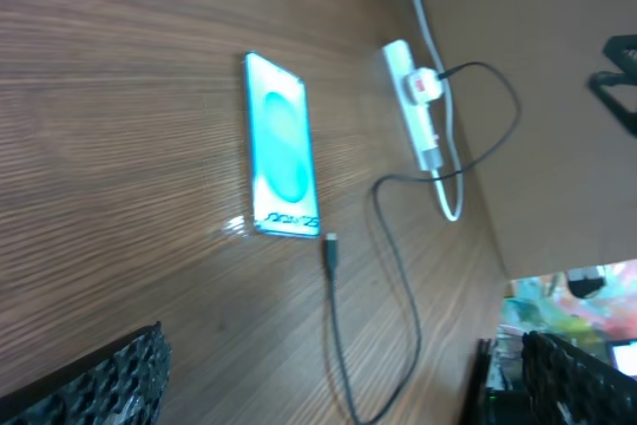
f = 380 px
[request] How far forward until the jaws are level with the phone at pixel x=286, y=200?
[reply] Roughly 197 mm.
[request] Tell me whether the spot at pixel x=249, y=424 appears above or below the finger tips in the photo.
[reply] Below.
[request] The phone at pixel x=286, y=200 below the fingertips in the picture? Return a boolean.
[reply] False.
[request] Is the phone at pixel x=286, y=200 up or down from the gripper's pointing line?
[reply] Down.
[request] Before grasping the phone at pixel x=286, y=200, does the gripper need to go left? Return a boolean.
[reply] true
